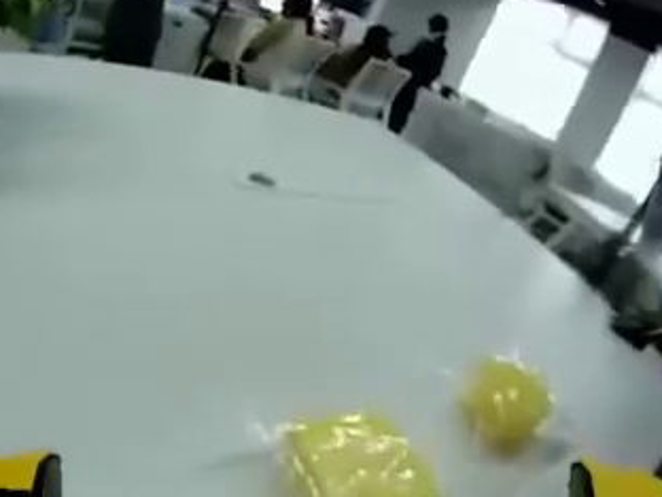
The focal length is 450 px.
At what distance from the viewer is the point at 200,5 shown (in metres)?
2.805

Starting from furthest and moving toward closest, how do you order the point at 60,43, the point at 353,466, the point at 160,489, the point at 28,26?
the point at 60,43 → the point at 28,26 → the point at 353,466 → the point at 160,489

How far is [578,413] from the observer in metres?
0.431

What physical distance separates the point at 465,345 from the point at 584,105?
15.388ft

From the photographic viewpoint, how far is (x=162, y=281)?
13.84 inches

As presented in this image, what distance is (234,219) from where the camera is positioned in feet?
1.593

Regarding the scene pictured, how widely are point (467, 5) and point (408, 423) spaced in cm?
598.7

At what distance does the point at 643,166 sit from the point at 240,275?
4548mm

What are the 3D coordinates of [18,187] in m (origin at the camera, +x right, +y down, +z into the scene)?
(-0.305, -0.060, 0.359)

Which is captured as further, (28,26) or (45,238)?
(28,26)

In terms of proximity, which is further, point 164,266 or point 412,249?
point 412,249

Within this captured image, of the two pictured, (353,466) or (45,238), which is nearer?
(353,466)

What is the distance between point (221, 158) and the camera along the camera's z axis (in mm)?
614

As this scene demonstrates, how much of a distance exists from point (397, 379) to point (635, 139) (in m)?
4.579

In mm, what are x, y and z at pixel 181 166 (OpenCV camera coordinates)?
(-188, -103, 540)

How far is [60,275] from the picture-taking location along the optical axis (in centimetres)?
30.2

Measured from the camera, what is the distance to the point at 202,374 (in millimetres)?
290

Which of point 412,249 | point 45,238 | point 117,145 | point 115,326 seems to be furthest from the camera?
point 412,249

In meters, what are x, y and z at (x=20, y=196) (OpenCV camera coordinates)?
(-0.296, -0.050, 0.352)

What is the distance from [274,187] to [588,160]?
4.464m

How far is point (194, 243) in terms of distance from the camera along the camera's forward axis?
415mm

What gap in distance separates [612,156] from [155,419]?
4.761m

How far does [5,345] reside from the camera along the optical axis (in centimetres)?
22.8
